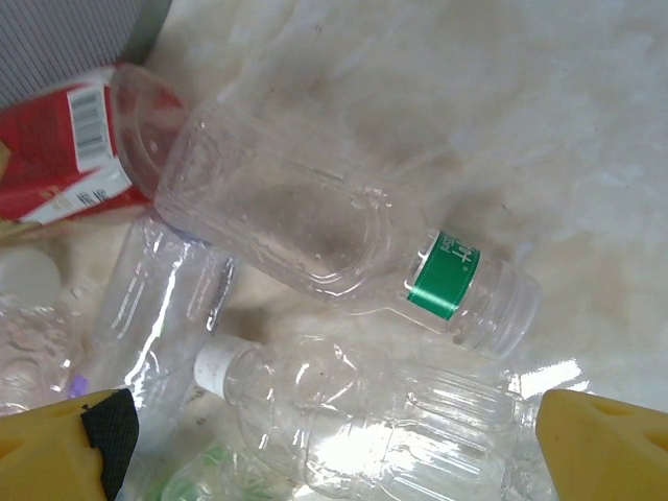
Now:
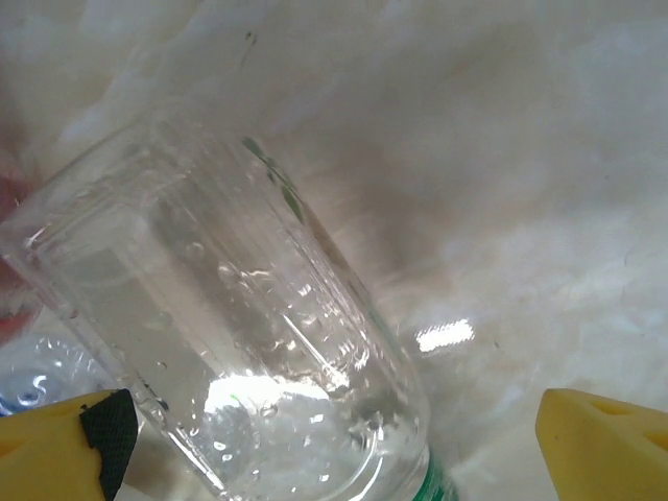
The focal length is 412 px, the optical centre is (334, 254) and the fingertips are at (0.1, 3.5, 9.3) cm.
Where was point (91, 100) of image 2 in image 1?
[231, 79]
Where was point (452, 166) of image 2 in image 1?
[448, 82]
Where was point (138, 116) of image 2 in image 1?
[254, 85]
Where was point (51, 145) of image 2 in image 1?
[210, 107]
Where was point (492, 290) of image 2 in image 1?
[492, 163]
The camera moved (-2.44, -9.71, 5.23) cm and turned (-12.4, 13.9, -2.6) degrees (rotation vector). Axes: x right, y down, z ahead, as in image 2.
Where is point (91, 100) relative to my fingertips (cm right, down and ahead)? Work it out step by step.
Match in image 1: (231, 79)
Lens distortion: small
Without the rotation = (231, 79) rotated by (12.4, -13.9, 2.6) degrees = (104, -75)
Parallax in y = -75 - 100 = -175 px
Pixels from centre = -75 - 254 = -329 px
Depth = (focal length × move down - pixels from centre × move ahead) / parallax = (412 × (-9.71) - (-329) × 5.23) / (-175) = (-4000.52 - (-1720.67)) / (-175) = -2279.85 / (-175) = 13.0 cm
Right of the camera = (x - centre x) × depth / focal length = (91 - 334) × 13.0 / 412 = -7.7 cm
Down from the camera = (y - centre y) × depth / focal length = (100 - 254) × 13.0 / 412 = -4.9 cm
Offset = (right, down, depth) - fingertips = (-7.7, -4.9, 13.0) - (0.1, 3.5, 9.3) = (-7.8, -8.4, 3.7) cm
Between the fingers? no
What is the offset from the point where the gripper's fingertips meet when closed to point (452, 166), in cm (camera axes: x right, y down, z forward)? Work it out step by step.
Match in image 1: (448, 82)
Lens distortion: small
Without the rotation = (448, 82) rotated by (12.4, -13.9, 2.6) degrees = (363, -21)
Parallax in y = -21 - 166 = -187 px
Pixels from centre = -21 - 254 = -275 px
Depth = (focal length × move down - pixels from centre × move ahead) / parallax = (412 × (-9.71) - (-275) × 5.23) / (-187) = (-4000.52 - (-1438.25)) / (-187) = -2562.27 / (-187) = 13.7 cm
Right of the camera = (x - centre x) × depth / focal length = (452 - 334) × 13.7 / 412 = 3.9 cm
Down from the camera = (y - centre y) × depth / focal length = (166 - 254) × 13.7 / 412 = -2.9 cm
Offset = (right, down, depth) - fingertips = (3.9, -2.9, 13.7) - (0.1, 3.5, 9.3) = (3.8, -6.4, 4.4) cm
Between the fingers? no
